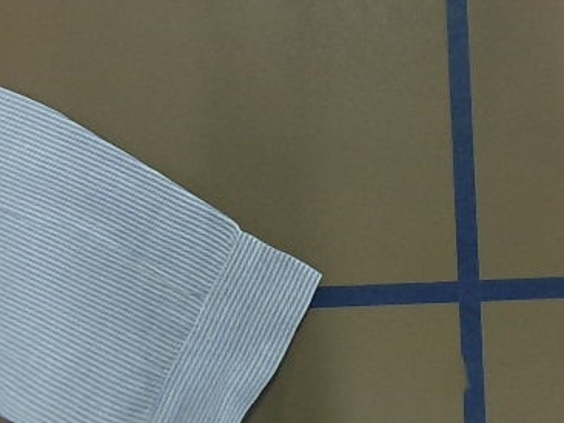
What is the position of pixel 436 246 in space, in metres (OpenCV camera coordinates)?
(0.073, 0.017, 0.329)

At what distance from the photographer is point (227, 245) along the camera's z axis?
34.0cm

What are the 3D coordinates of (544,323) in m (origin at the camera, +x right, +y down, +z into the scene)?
(0.122, 0.052, 0.320)

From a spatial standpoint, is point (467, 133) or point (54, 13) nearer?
point (467, 133)

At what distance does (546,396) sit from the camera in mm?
318

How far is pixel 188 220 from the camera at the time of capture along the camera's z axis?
13.59 inches

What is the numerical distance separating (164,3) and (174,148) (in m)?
0.071

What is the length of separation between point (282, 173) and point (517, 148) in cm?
11.1

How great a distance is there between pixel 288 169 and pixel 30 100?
0.426 ft

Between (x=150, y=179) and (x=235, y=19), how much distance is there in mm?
87

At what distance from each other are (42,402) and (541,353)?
0.232 m

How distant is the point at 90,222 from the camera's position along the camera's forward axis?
35.4 cm

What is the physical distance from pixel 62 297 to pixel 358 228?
0.145 m

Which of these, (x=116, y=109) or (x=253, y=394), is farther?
(x=116, y=109)

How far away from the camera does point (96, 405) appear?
13.25 inches

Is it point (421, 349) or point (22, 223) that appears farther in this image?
point (22, 223)

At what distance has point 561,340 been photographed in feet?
1.044

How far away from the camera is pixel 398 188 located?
0.333m

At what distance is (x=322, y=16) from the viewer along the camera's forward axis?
343mm

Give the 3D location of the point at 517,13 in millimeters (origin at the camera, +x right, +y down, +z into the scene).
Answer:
(111, -95, 329)

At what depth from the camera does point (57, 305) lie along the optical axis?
13.91 inches
